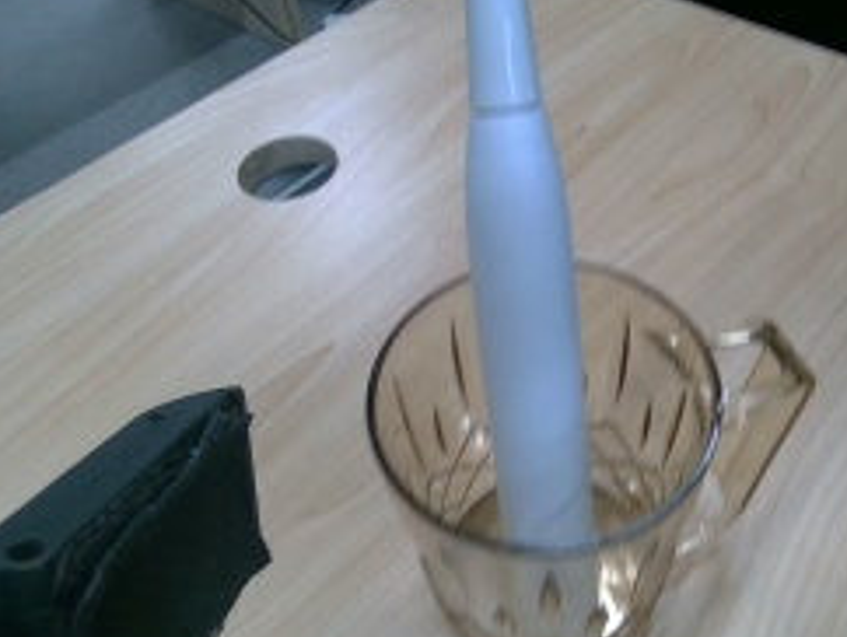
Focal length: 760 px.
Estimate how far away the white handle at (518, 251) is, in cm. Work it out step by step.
Actual size ≈ 2.2 cm
Opposite edges: (471, 256), (573, 247)
Apparent size = √((573 − 471)² + (256 − 247)²) = 102 px
Depth = focal length × actual size / apparent size = 760 × 2.2 / 102 = 16.4 cm
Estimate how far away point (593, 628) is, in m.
0.189
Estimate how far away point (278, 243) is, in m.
0.341
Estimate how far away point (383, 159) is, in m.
0.375
